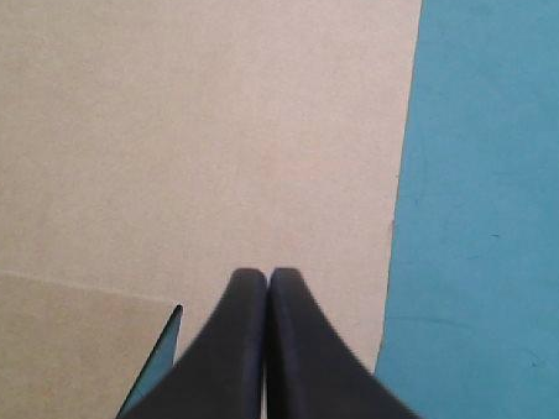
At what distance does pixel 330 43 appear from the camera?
0.349 metres

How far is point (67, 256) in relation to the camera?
1.042ft

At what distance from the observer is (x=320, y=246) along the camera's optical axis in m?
0.323

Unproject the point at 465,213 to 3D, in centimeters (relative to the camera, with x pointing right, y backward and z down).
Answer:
(9.8, -32.9, 0.2)

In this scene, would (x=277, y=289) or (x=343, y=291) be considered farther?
(x=343, y=291)

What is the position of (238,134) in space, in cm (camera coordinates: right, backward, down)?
(-2.3, -33.5, -4.2)

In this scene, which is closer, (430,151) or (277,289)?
(277,289)

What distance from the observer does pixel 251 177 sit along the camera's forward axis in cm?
33.0

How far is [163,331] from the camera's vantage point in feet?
1.018

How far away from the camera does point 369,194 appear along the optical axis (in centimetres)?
33.0

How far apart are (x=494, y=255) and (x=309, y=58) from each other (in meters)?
0.146

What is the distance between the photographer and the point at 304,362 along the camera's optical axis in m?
0.087

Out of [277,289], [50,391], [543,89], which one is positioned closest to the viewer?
[277,289]

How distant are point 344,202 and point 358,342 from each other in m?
0.072

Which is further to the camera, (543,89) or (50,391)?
(543,89)

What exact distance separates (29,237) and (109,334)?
0.066 m

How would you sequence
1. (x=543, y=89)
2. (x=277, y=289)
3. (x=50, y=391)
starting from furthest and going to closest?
(x=543, y=89) → (x=50, y=391) → (x=277, y=289)

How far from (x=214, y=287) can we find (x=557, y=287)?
17.4 cm

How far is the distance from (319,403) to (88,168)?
0.277 m

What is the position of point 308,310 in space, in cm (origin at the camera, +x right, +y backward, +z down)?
(0.5, -10.2, 1.6)

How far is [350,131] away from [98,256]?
0.494 ft

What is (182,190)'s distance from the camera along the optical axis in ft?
1.073

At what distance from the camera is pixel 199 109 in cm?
33.8
